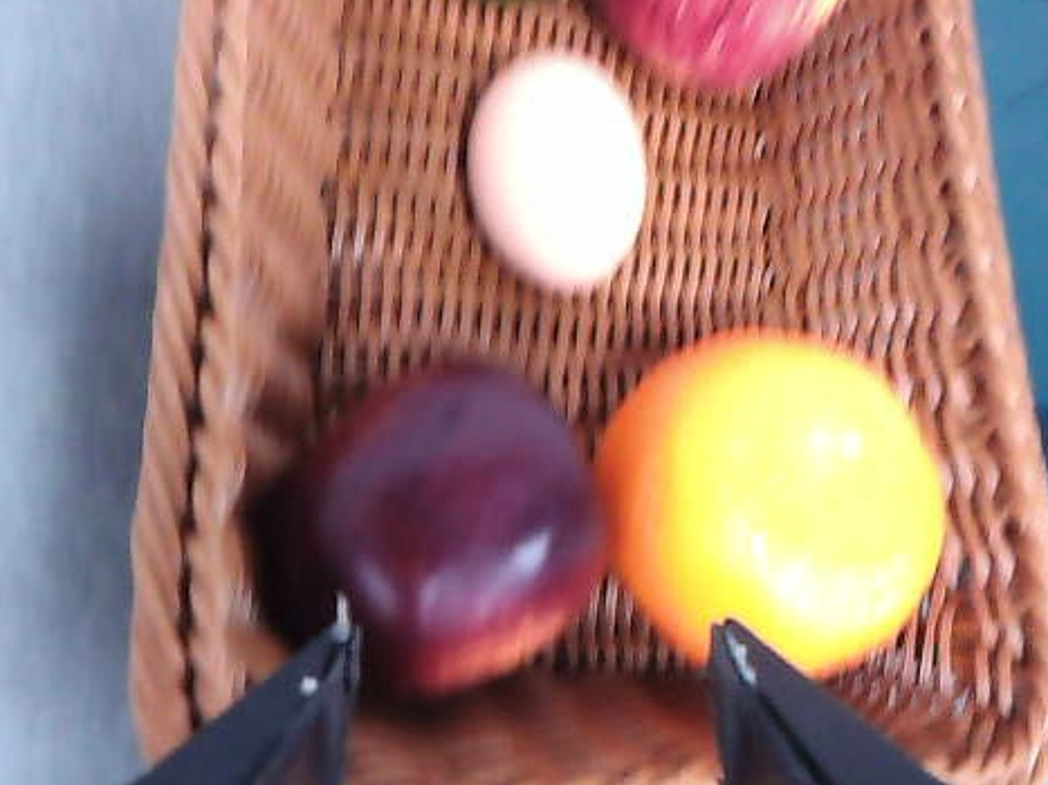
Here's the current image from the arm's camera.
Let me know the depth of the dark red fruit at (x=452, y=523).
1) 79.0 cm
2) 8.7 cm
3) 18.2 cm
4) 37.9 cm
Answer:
3
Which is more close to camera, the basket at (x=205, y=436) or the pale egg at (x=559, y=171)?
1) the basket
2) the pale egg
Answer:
1
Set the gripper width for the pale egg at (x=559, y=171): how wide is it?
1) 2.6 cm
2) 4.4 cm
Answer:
2
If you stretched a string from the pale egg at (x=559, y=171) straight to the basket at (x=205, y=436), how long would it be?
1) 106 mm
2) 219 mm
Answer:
1
